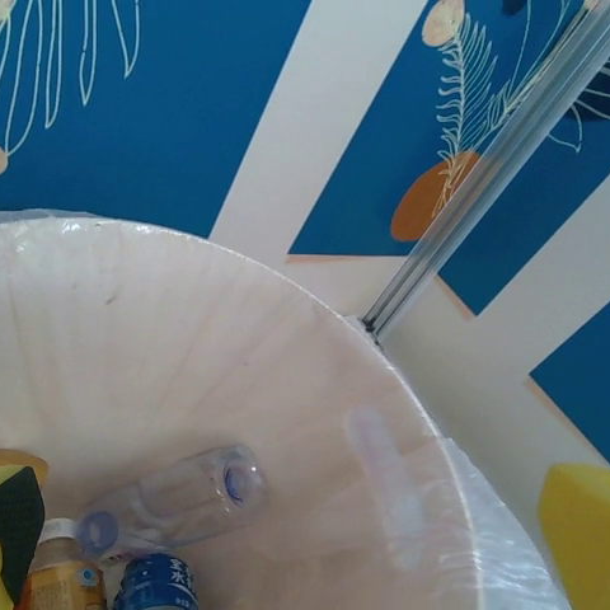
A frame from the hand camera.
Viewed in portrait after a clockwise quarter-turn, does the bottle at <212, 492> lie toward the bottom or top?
Top.
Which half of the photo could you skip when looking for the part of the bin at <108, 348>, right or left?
Right.
